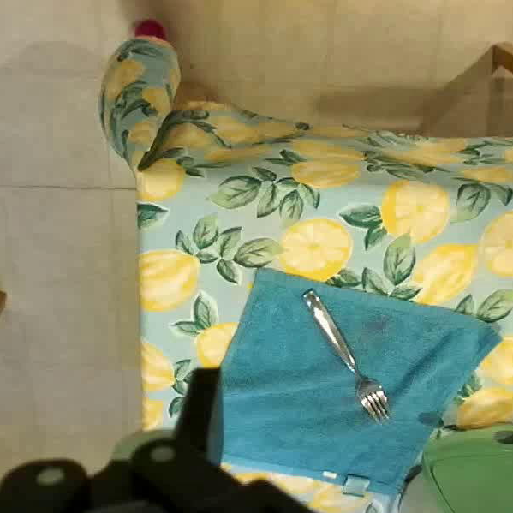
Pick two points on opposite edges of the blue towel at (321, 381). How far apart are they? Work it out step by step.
Physical size ≈ 29.2 cm
Endpoints: (223, 359), (445, 409)
Size in pixels = √((445 − 223)² + (409 − 359)²) = 228 px
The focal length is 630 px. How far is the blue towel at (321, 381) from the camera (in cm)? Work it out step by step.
Distance from the camera = focal length × physical size ÷ size in pixels = 630 × 29.2 ÷ 228 = 80.7 cm
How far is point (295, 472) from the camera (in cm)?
82.6
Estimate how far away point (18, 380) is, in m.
1.612
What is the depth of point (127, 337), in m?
1.584
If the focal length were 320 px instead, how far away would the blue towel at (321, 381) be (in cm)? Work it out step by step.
Distance from the camera = focal length × physical size ÷ size in pixels = 320 × 29.2 ÷ 228 = 41.0 cm
